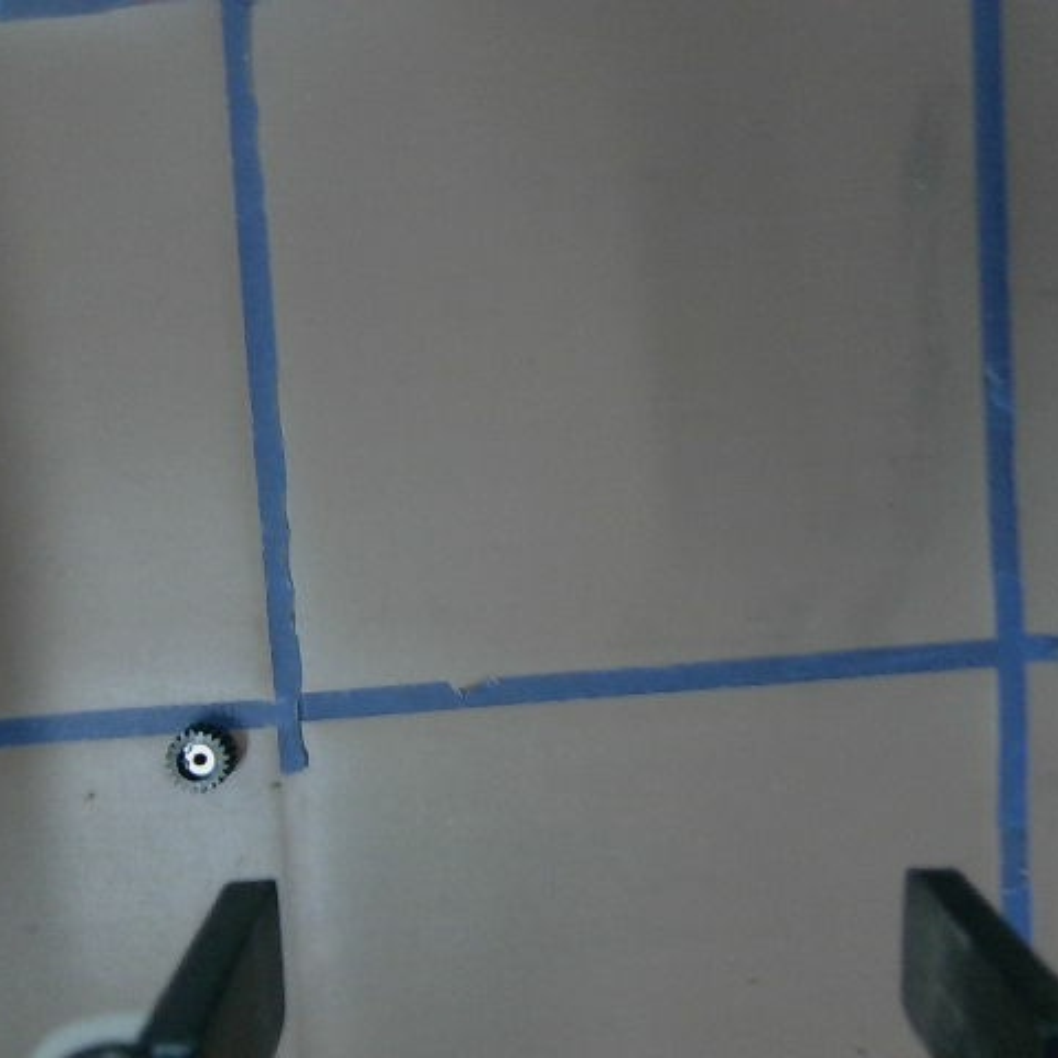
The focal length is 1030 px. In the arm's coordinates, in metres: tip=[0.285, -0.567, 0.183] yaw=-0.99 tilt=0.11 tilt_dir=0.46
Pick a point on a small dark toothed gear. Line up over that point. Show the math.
Small dark toothed gear: at (203, 750)
Where the gripper would land: (540, 695)
Offset right in the picture ≈ -0.114 m
Offset up in the picture ≈ -0.016 m
Picture right, in the arm's axes = (cos(yaw), sin(yaw)) = (cos(-0.99), sin(-0.99)) = (0.549, -0.836)
Picture up, in the arm's axes = (-sin(yaw), cos(yaw)) = (0.836, 0.549)
Move = offset right · picture right + offset up · picture up = -0.114 · (0.549, -0.836) + (-0.016) · (0.836, 0.549) = (-0.076, 0.087) m
Target = tip + move = (0.285, -0.567) + (-0.076, 0.087) = (0.209, -0.480) m
Distance to move = √((-0.076)² + 0.087²) = 0.116 m
Lined up before the move (within 0.02 m)? 0.116 ≥ 0.02, so no
